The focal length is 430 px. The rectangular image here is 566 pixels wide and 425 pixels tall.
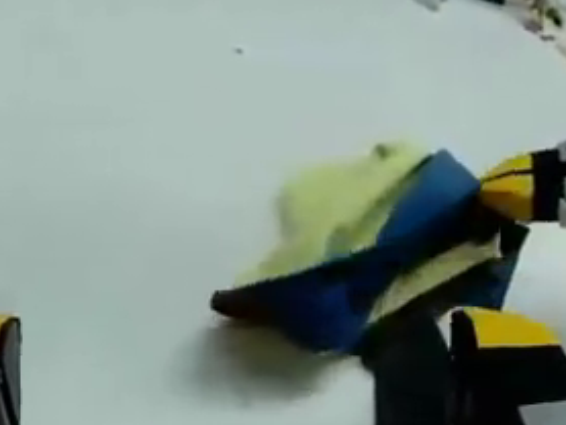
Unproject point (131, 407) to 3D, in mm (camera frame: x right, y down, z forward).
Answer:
(-72, 103, 196)

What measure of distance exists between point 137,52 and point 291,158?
227 millimetres

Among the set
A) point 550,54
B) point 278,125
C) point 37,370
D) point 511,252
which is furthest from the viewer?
point 550,54

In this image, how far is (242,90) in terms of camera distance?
1.439 ft

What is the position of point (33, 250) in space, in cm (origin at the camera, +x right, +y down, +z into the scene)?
(-15.3, 3.0, 24.0)

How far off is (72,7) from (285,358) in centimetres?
53.6

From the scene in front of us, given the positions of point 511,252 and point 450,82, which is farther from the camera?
point 450,82

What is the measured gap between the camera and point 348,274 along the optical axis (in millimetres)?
226

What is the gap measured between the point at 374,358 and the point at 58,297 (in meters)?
0.189

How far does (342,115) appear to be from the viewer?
454 mm

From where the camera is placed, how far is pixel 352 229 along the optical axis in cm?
27.4

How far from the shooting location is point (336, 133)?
425 mm

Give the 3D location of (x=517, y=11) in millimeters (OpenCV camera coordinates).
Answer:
(1050, -797, 1529)

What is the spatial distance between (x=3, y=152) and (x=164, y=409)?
0.758 ft

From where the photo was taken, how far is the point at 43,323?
0.689ft

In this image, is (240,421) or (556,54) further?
(556,54)

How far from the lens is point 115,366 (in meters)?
0.209

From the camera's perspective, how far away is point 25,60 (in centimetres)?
38.0

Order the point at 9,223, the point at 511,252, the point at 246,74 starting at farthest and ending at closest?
the point at 246,74, the point at 511,252, the point at 9,223

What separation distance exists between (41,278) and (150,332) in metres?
0.073

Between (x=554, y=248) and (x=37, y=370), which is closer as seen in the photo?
(x=37, y=370)

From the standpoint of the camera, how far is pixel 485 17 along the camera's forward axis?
3.733 feet

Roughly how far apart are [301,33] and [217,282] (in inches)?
18.15
